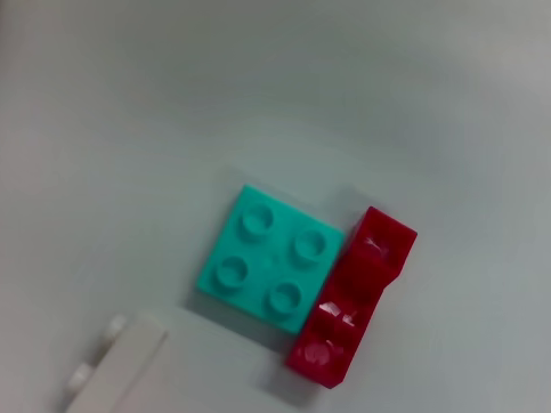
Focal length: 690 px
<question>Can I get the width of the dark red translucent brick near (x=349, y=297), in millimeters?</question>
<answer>approximately 15 millimeters</answer>
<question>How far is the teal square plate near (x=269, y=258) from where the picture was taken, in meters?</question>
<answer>approximately 0.187 meters</answer>
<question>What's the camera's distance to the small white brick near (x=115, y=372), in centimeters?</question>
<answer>approximately 17.7 centimeters</answer>
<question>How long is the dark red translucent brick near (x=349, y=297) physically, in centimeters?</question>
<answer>approximately 5.0 centimeters</answer>
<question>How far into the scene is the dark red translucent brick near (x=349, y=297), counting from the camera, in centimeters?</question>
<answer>approximately 19.0 centimeters</answer>
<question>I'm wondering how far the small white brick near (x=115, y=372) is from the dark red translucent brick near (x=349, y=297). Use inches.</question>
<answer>approximately 2.6 inches</answer>
